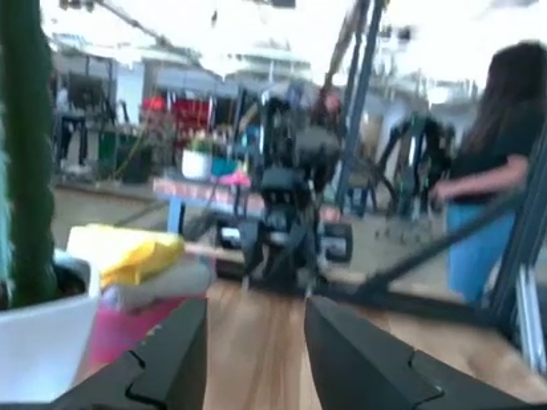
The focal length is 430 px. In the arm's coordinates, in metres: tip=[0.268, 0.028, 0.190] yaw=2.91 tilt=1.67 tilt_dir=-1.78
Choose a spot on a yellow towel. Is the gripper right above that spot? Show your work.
Yellow towel: at (130, 252)
Going straight down, the gripper lands: below the image
Gap right in the image ≈ -0.099 m
Gap up in the image ≈ 0.333 m
Image right, in the arm's axes = (cos(yaw), sin(yaw)) = (cos(2.91), sin(2.91)) = (-0.973, 0.230)
Image up, in the arm's axes = (-sin(yaw), cos(yaw)) = (-0.230, -0.973)
Move = gap right · image right + gap up · image up = -0.099 · (-0.973, 0.230) + 0.333 · (-0.230, -0.973) = (0.020, -0.347) m
Goal = tip + move = (0.268, 0.028) + (0.020, -0.347) = (0.288, -0.319) m
Length of the move = √(0.020² + (-0.347)²) = 0.348 m
Lined up (within 0.02 m)? 0.348 ≥ 0.02, so no
